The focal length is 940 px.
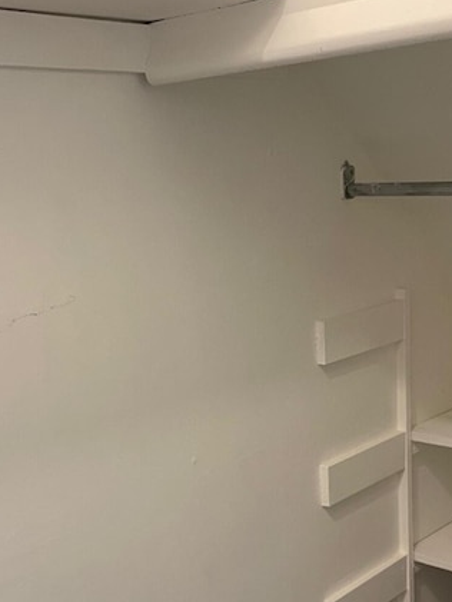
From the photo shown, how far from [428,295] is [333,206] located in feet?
1.41

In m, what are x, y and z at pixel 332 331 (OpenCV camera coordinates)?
(0.22, 0.06, 1.97)

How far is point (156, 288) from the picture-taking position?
5.34ft

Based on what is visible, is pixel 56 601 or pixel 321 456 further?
pixel 321 456

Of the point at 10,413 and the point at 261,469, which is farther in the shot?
the point at 261,469

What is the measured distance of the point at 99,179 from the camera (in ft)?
5.01

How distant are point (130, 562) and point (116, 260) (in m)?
0.52

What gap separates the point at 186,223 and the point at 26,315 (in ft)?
1.22

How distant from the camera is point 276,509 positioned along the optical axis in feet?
6.21

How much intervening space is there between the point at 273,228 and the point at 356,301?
32 centimetres

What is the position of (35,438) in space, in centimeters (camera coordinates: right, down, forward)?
(-30, 22, 145)

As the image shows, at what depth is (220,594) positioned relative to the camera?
1.77 m

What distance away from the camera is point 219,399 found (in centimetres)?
176

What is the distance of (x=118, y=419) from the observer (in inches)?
62.0

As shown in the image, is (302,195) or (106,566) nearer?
(106,566)

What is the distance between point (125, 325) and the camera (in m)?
1.58

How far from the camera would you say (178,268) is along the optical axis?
1.66m

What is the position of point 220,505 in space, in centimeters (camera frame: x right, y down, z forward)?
(-1, 39, 177)

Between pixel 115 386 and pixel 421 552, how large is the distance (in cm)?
108

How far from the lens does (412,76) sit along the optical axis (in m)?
1.75

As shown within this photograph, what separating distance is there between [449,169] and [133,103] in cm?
75
